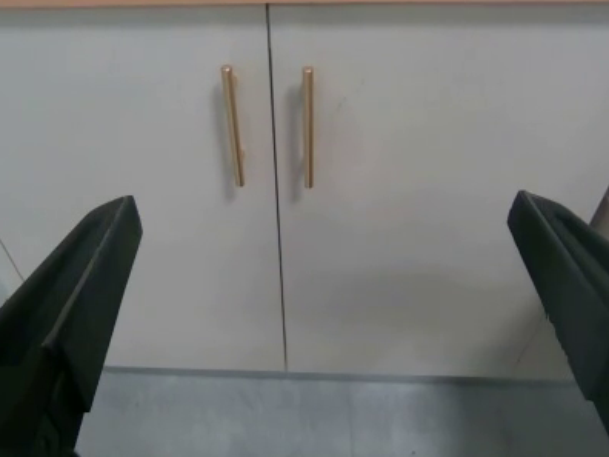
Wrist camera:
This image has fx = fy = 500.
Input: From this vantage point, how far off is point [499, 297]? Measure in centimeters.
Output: 76.8
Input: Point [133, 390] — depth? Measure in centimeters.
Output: 100.1
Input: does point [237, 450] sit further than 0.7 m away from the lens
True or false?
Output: true
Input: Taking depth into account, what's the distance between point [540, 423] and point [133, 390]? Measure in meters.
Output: 0.815
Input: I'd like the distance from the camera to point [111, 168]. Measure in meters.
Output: 0.614
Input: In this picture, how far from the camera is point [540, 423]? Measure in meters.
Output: 0.952
